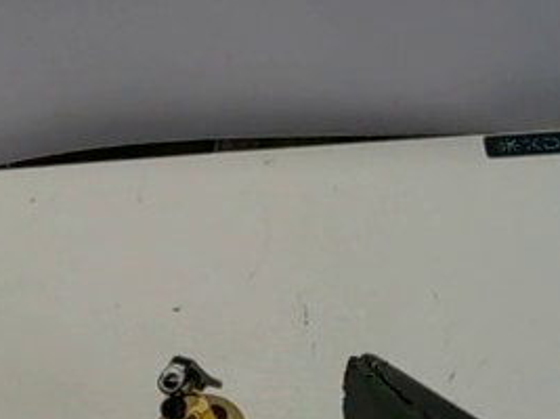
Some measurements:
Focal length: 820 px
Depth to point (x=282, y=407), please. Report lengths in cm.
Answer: 62 cm
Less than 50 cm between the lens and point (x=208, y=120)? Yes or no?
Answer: no
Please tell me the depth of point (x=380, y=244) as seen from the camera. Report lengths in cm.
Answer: 74 cm
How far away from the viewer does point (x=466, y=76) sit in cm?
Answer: 82 cm
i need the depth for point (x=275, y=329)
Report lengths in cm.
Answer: 68 cm
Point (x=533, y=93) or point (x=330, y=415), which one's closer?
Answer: point (x=330, y=415)
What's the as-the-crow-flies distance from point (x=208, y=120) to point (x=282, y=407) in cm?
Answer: 37 cm
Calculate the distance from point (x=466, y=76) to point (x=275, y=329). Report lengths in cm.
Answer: 32 cm
